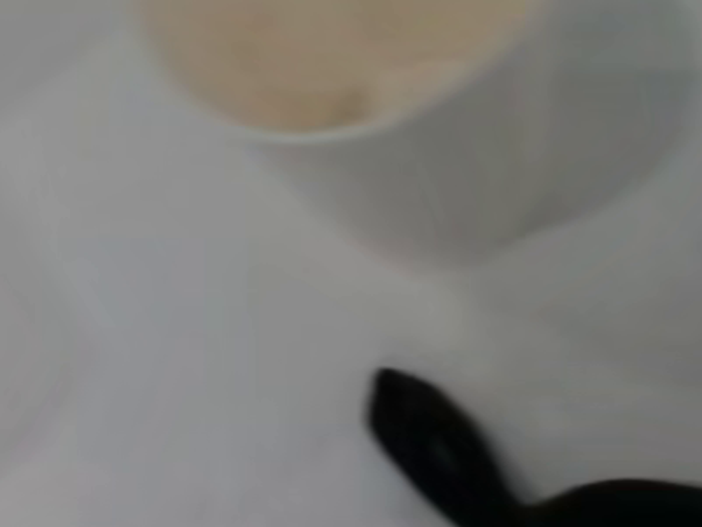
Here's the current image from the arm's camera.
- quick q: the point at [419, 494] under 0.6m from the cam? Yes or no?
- Yes.
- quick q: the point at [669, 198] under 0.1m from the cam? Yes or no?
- No.
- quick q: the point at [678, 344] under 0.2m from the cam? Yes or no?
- No.
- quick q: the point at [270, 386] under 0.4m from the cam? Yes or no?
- Yes.
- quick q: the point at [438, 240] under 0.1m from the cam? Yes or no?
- No.
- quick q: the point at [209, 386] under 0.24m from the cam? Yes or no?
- No.
